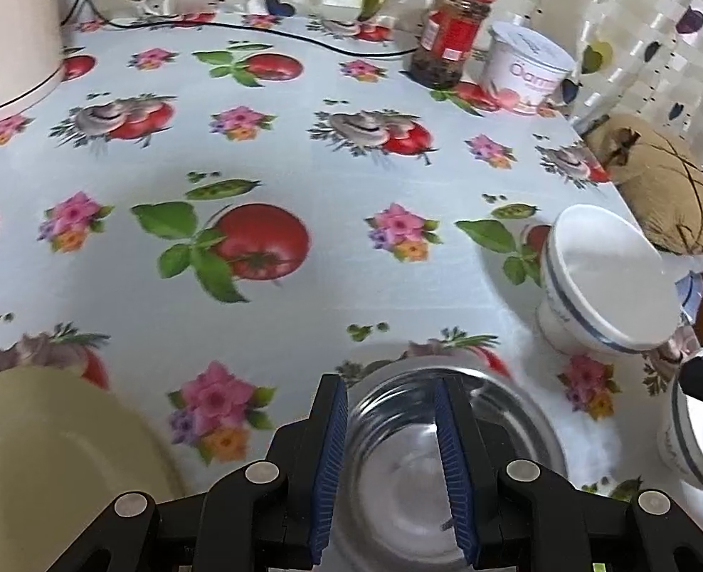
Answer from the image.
**Question:** How far off is the spot at pixel (403, 391) from whoever took this picture?
1: 0.215 meters
2: 0.122 meters
**Answer:** 1: 0.215 meters

**Question:** Please report the distance between the lens and the spot at pixel (325, 449).
1: 0.091 meters
2: 0.208 meters
3: 0.138 meters
**Answer:** 1: 0.091 meters

**Question:** Depth reading at the spot at pixel (59, 114)?
1: 0.159 meters
2: 0.327 meters
**Answer:** 2: 0.327 meters

**Question:** What's the extra depth of the spot at pixel (447, 338) beyond the spot at pixel (257, 500)?
1: 0.200 meters
2: 0.092 meters
3: 0.042 meters
4: 0.019 meters
**Answer:** 1: 0.200 meters

**Question:** Which one is closer up, the spot at pixel (500, 487) or the spot at pixel (65, 93)?
1: the spot at pixel (65, 93)
2: the spot at pixel (500, 487)
**Answer:** 2: the spot at pixel (500, 487)

